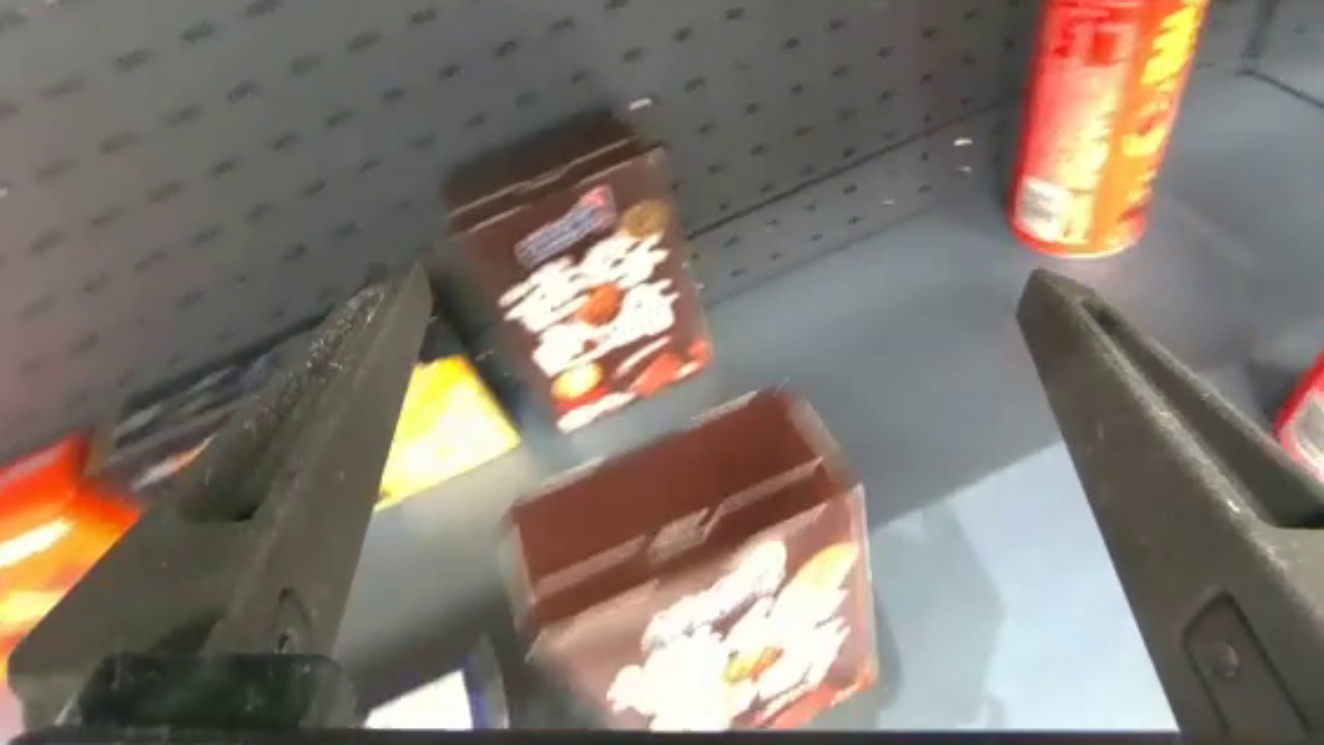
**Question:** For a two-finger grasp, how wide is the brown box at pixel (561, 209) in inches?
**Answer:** The width across the brown box at pixel (561, 209) works out to 3.5 inches.

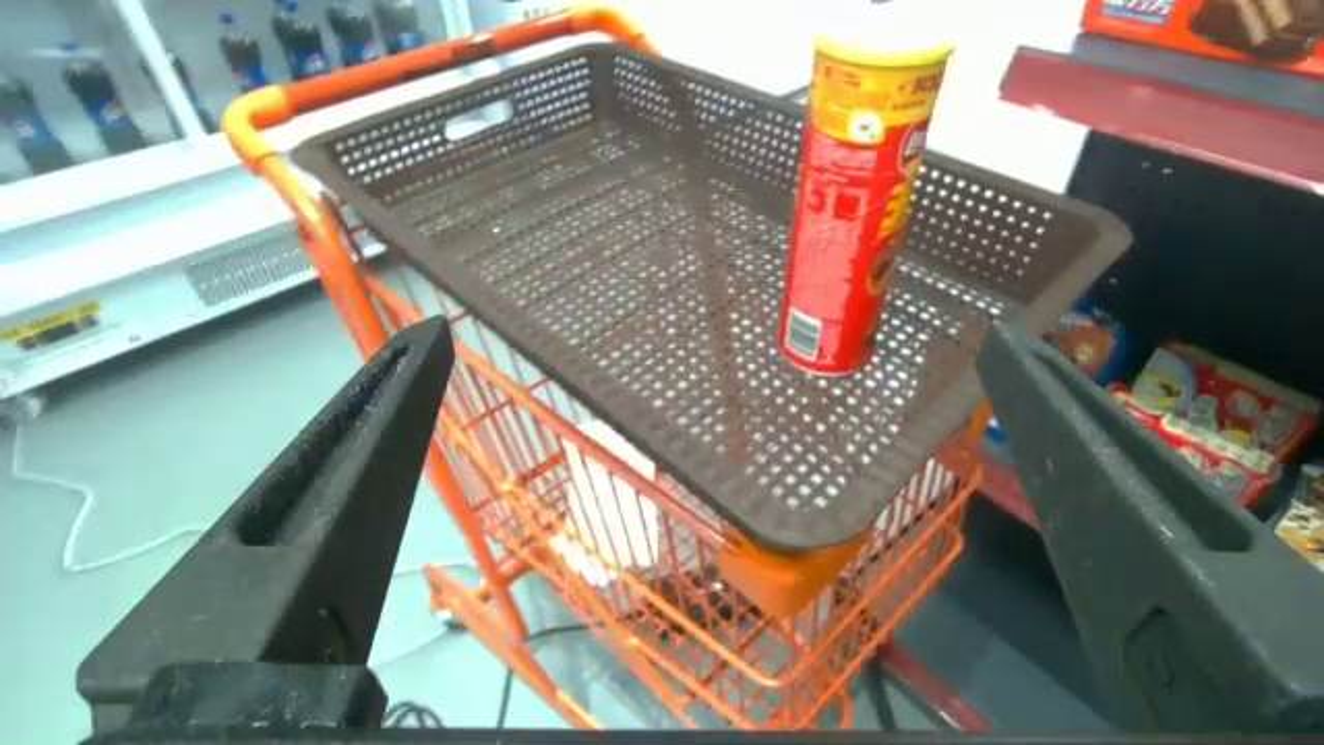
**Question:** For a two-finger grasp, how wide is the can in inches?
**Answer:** The width across the can works out to 2.4 inches.

